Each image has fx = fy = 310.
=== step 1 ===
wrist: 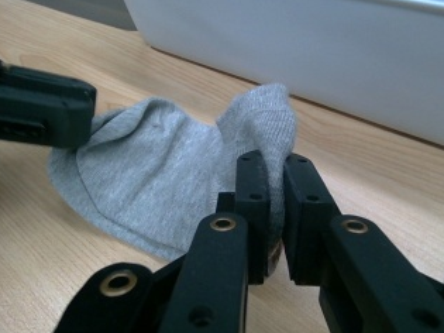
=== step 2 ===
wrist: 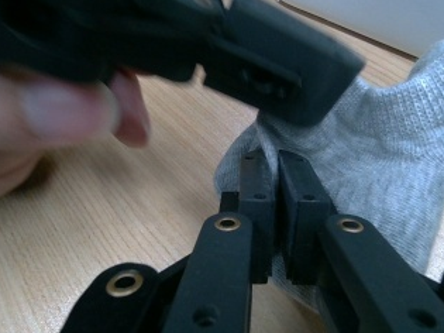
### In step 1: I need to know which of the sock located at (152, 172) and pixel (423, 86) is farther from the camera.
sock located at (152, 172)

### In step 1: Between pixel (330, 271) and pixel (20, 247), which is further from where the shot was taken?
pixel (20, 247)

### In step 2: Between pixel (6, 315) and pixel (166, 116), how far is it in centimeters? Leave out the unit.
10.0

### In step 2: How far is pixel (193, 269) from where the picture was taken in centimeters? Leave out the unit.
5.6

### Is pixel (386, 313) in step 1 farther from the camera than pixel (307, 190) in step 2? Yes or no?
No.

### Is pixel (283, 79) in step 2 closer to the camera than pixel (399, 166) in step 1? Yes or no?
Yes.

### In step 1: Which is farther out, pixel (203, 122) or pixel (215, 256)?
pixel (203, 122)

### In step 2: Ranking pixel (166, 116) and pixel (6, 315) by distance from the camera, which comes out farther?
pixel (166, 116)

